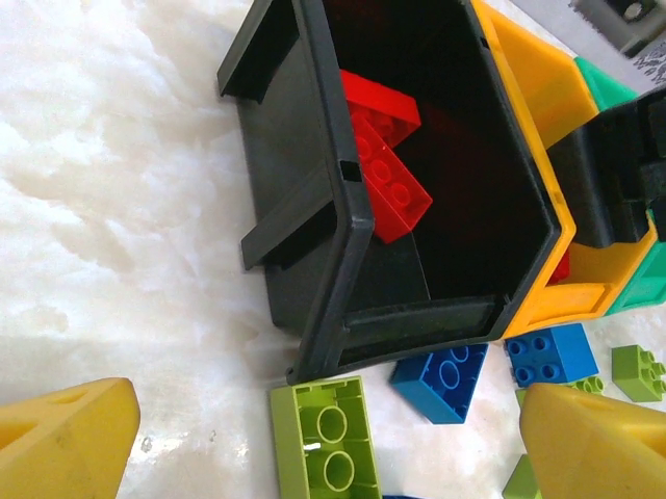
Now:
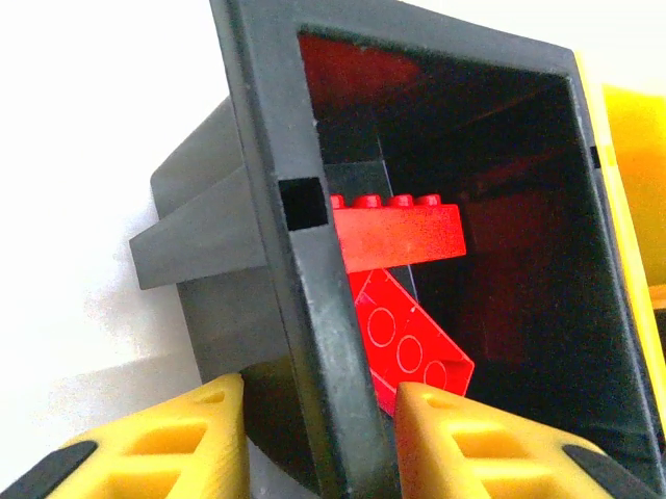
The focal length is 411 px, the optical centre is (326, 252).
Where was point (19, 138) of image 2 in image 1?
[179, 105]
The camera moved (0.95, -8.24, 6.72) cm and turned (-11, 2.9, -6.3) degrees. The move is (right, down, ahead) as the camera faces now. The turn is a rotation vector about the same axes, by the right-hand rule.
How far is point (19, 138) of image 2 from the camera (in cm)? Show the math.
Same point in image 1: (179, 105)
Lens distortion: small
With the camera's turn undone = (179, 105) rotated by (11, -2.9, 6.3) degrees = (163, -15)
Disparity in y = -15 − 138 = -153 px
Pixels from centre = -15 − 252 = -267 px
Depth = (focal length × move down − pixels from centre × move ahead) ÷ disparity = (411 × (-8.24) − (-267) × 6.72) ÷ (-153) = (-3386.64 − (-1794.24)) ÷ (-153) = -1592.4 ÷ (-153) = 10.4 cm
